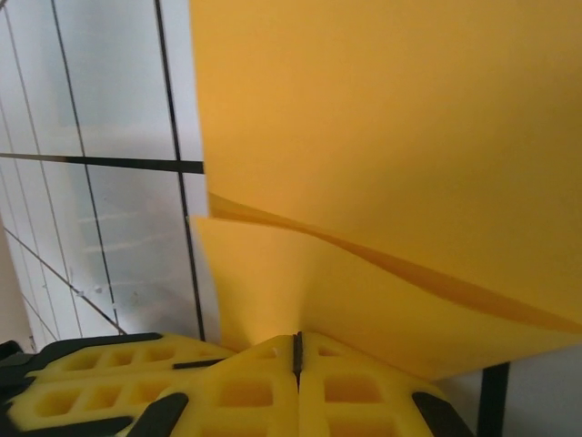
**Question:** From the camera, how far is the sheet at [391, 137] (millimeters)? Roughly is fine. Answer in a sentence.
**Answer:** In this image, the depth of the sheet at [391, 137] is roughly 65mm.

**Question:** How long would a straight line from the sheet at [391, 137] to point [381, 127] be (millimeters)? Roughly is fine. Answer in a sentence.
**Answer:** The straight-line distance between the sheet at [391, 137] and point [381, 127] is 3mm.

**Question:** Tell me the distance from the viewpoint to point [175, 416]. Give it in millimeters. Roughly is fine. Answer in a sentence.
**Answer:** Along the camera's viewing axis, point [175, 416] is 57mm out.

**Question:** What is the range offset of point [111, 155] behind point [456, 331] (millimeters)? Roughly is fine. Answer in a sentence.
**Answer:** The distance from the camera to point [111, 155] exceeds that to point [456, 331] by 98mm.

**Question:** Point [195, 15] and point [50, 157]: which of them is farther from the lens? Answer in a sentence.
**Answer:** Of point [195, 15] and point [50, 157], the one farther from the camera is point [50, 157].

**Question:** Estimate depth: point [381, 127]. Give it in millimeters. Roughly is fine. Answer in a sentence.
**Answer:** Judging by eye, point [381, 127] is 66mm from the camera.

